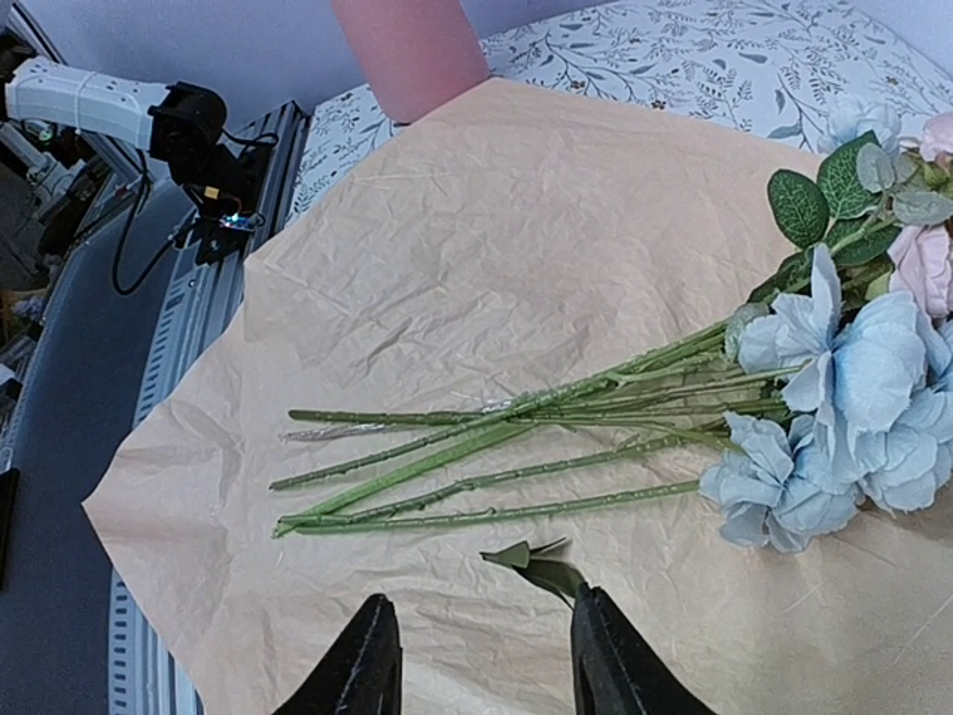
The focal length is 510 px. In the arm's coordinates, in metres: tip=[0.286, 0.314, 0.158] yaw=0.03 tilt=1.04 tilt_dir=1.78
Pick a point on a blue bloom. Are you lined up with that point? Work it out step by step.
Blue bloom: at (772, 505)
Going straight down, the gripper lands at: (580, 628)
Offset right in the image ≈ 0.089 m
Offset up in the image ≈ 0.035 m
Image right, in the arm's axes = (cos(yaw), sin(yaw)) = (cos(0.03), sin(0.03)) = (1.000, 0.030)
Image up, in the arm's axes = (-sin(yaw), cos(yaw)) = (-0.030, 1.000)
Move = offset right × image right + offset up × image up = 0.089 × (1.000, 0.030) + 0.035 × (-0.030, 1.000) = (0.088, 0.038) m
New position = tip + move = (0.286, 0.314) + (0.088, 0.038) = (0.374, 0.352) m
Distance to move = √(0.088² + 0.038²) = 0.096 m
Lined up (within 0.02 m)? 0.096 ≥ 0.02, so no
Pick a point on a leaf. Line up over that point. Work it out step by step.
Leaf: at (801, 216)
Going straight down, the gripper lands at: (580, 628)
Offset right in the image ≈ 0.131 m
Offset up in the image ≈ 0.144 m
Image right, in the arm's axes = (cos(yaw), sin(yaw)) = (cos(0.03), sin(0.03)) = (1.000, 0.030)
Image up, in the arm's axes = (-sin(yaw), cos(yaw)) = (-0.030, 1.000)
Move = offset right × image right + offset up × image up = 0.131 × (1.000, 0.030) + 0.144 × (-0.030, 1.000) = (0.127, 0.148) m
New position = tip + move = (0.286, 0.314) + (0.127, 0.148) = (0.413, 0.462) m
Distance to move = √(0.127² + 0.148²) = 0.195 m
Lined up already (within 0.02 m)? 0.195 ≥ 0.02, so no
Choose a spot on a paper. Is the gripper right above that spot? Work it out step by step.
Paper: at (538, 237)
Going straight down, the gripper lands at: (580, 628)
Offset right in the image ≈ -0.001 m
Offset up in the image ≈ 0.240 m
Image right, in the arm's axes = (cos(yaw), sin(yaw)) = (cos(0.03), sin(0.03)) = (1.000, 0.030)
Image up, in the arm's axes = (-sin(yaw), cos(yaw)) = (-0.030, 1.000)
Move = offset right × image right + offset up × image up = -0.001 × (1.000, 0.030) + 0.240 × (-0.030, 1.000) = (-0.008, 0.240) m
New position = tip + move = (0.286, 0.314) + (-0.008, 0.240) = (0.278, 0.554) m
Distance to move = √((-0.008)² + 0.240²) = 0.240 m
Lined up (within 0.02 m)? 0.240 ≥ 0.02, so no
